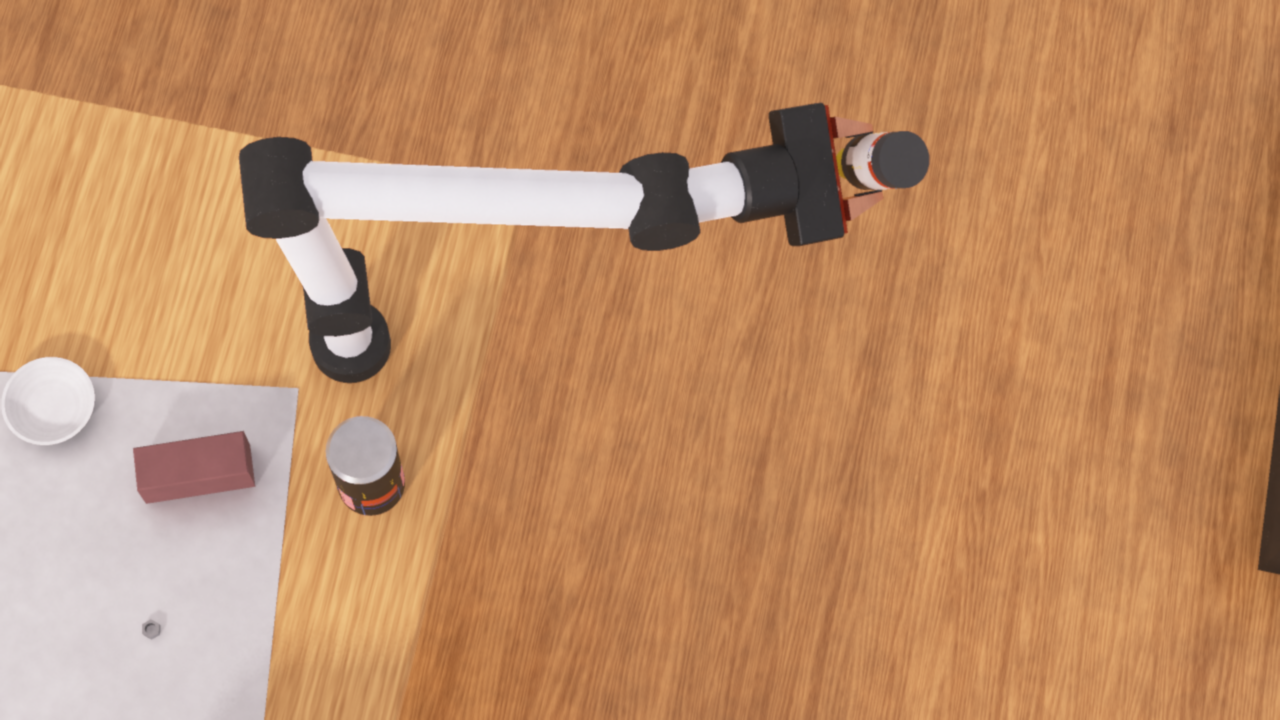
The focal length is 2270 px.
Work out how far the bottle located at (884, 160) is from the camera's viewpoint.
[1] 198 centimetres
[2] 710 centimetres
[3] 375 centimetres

[1] 198 centimetres

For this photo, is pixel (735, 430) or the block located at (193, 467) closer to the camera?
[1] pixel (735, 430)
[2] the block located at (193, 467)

[2] the block located at (193, 467)

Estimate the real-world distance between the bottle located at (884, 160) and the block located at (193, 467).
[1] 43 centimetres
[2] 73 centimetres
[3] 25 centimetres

[2] 73 centimetres

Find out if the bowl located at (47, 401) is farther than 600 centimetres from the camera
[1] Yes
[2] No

[2] No

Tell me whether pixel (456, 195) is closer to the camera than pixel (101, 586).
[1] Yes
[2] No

[1] Yes

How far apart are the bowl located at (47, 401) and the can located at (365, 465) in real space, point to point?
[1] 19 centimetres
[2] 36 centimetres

[2] 36 centimetres

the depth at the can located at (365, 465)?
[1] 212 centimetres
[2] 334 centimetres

[1] 212 centimetres

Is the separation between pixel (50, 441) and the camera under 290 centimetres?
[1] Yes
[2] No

[1] Yes

